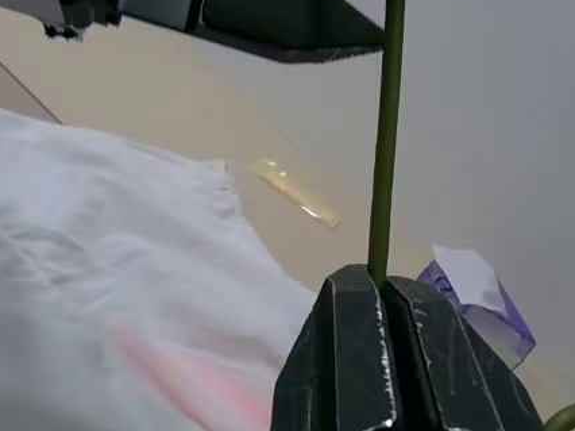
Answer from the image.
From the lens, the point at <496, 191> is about 62.7 cm away.
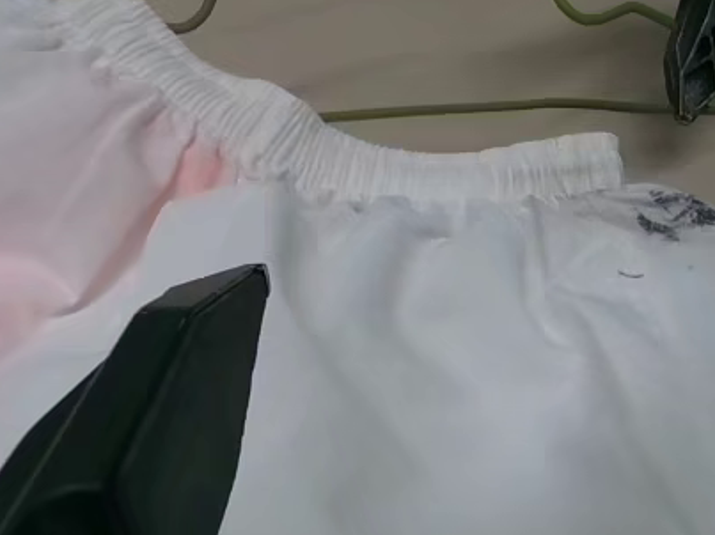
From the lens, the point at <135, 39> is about 30.3 cm away.
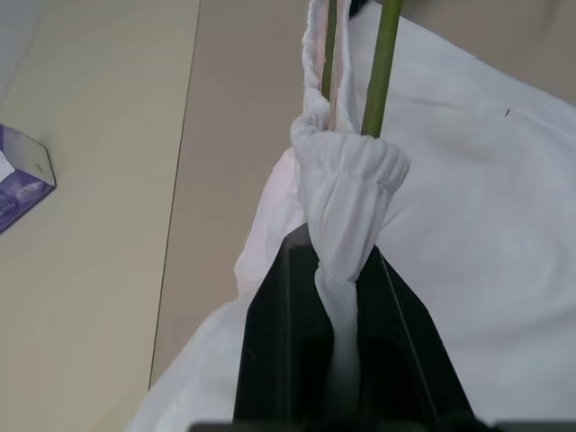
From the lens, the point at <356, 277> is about 6.5 cm away.
